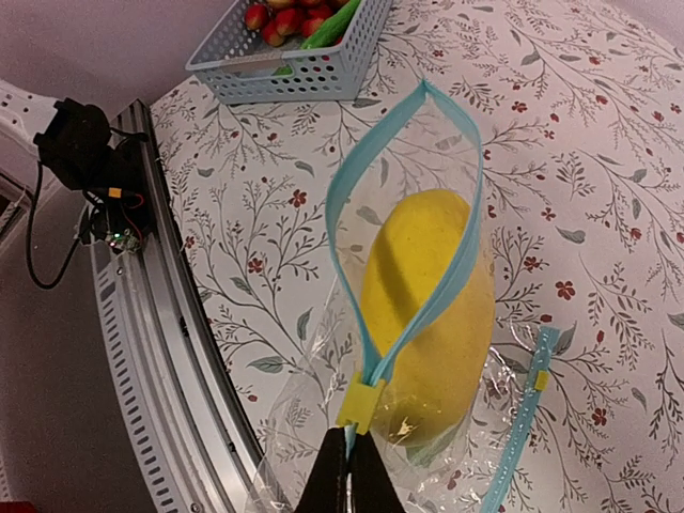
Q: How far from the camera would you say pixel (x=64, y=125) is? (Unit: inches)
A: 11.7 in
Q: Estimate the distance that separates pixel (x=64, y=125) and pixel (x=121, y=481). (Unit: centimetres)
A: 38.1 cm
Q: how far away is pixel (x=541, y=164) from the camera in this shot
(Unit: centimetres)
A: 30.0 cm
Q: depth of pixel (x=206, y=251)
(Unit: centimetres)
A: 35.6 cm
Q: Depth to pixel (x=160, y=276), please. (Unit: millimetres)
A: 360 mm
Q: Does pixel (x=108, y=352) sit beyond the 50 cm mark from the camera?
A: no
